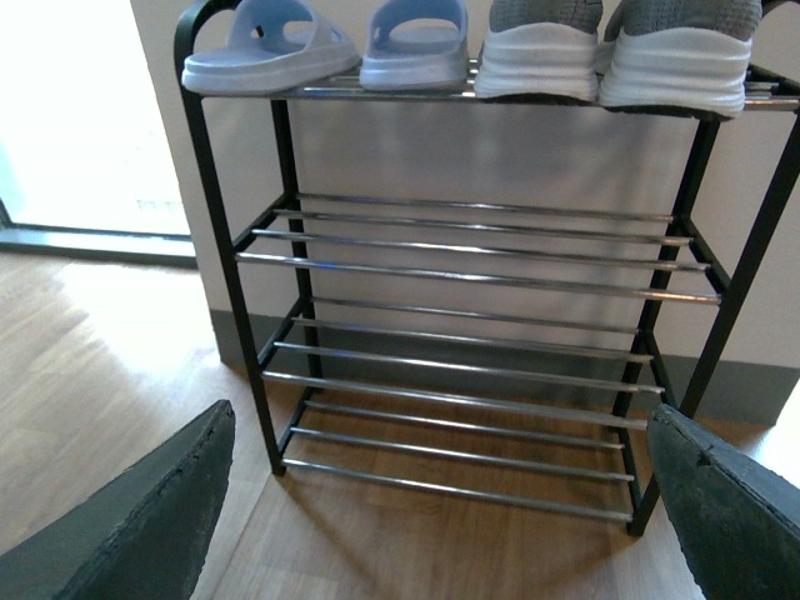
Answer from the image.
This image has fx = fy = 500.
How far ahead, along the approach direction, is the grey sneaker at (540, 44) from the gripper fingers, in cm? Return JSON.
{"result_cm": 34.9}

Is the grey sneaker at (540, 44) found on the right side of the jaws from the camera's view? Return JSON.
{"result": true}

